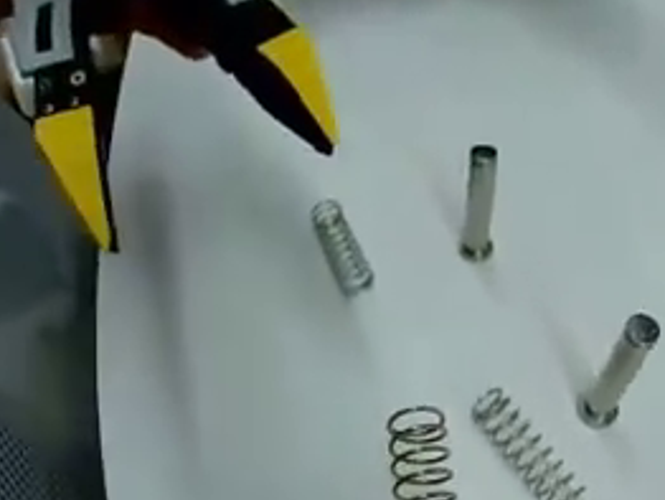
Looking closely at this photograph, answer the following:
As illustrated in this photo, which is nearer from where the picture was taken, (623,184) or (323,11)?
(623,184)

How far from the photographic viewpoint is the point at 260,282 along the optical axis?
0.254 metres

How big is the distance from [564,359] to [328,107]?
135 millimetres

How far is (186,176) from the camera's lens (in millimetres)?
325

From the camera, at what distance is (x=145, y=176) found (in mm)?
334

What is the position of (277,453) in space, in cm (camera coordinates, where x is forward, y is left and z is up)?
(19.4, 2.2, -7.6)

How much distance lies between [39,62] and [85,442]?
185mm

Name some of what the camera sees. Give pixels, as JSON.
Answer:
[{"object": "held spring", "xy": [422, 470]}]

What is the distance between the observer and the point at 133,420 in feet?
0.702

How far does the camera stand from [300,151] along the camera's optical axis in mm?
322

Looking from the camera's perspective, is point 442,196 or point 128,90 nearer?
point 442,196

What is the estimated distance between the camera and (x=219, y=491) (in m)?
0.187

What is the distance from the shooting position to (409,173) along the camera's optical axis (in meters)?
0.294

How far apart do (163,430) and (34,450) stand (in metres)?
0.077

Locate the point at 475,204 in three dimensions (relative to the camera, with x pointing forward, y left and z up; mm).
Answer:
(223, -60, 20)

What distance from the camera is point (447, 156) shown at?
301 mm

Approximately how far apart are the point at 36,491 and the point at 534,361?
0.230 meters

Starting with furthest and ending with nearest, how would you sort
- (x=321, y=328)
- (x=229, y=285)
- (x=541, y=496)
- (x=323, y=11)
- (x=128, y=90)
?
(x=323, y=11) → (x=128, y=90) → (x=229, y=285) → (x=321, y=328) → (x=541, y=496)
